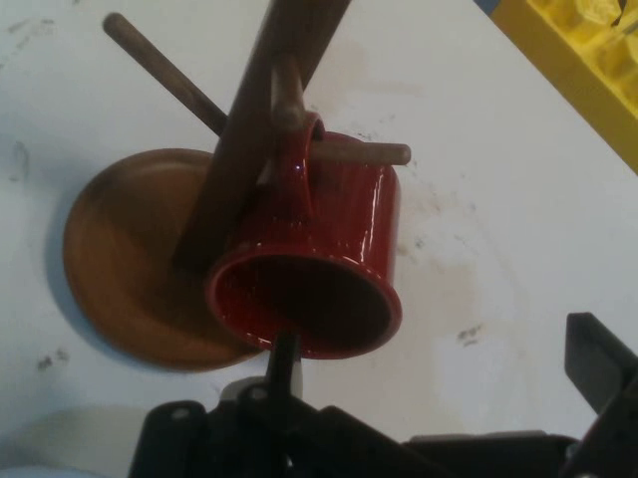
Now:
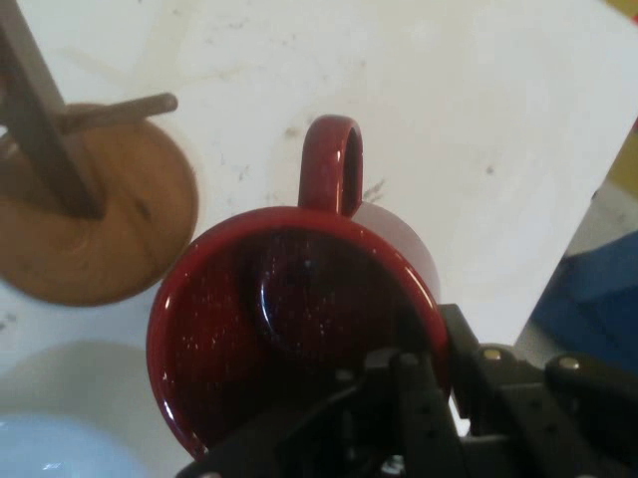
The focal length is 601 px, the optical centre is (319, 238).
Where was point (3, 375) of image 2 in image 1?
[32, 421]
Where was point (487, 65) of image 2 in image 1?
[581, 247]
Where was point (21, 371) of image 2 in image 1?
[55, 423]
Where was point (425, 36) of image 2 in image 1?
[528, 203]
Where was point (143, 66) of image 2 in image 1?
hidden
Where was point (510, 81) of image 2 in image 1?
[601, 269]
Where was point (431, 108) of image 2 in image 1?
[529, 269]
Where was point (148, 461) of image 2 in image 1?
out of view
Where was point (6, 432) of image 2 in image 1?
out of view
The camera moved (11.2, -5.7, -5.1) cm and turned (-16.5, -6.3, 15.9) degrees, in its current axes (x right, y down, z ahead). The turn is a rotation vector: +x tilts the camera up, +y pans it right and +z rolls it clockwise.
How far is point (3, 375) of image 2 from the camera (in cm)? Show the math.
Match in image 1: (32, 421)
Lens distortion: small
Corrected for the turn = (32, 421) rotated by (16.5, 6.3, -15.9) degrees = (154, 296)
Parallax in x = 154 - 3 = 151 px
Pixels from centre = 154 - 319 = -165 px
Depth = (focal length * move right - pixels from centre * move ahead) / parallax = (601 * 11.2 - (-165) * (-5.1)) / 151 = (6731.2 - 841.5) / 151 = 5889.7 / 151 = 39.0 cm
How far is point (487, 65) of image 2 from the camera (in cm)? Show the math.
Match in image 1: (581, 247)
Lens distortion: small
Corrected for the turn = (581, 247) rotated by (16.5, 6.3, -15.9) degrees = (648, -26)
Parallax in x = 648 - 487 = 161 px
Pixels from centre = 648 - 319 = 329 px
Depth = (focal length * move right - pixels from centre * move ahead) / parallax = (601 * 11.2 - 329 * (-5.1)) / 161 = (6731.2 - (-1677.9)) / 161 = 8409.1 / 161 = 52.2 cm
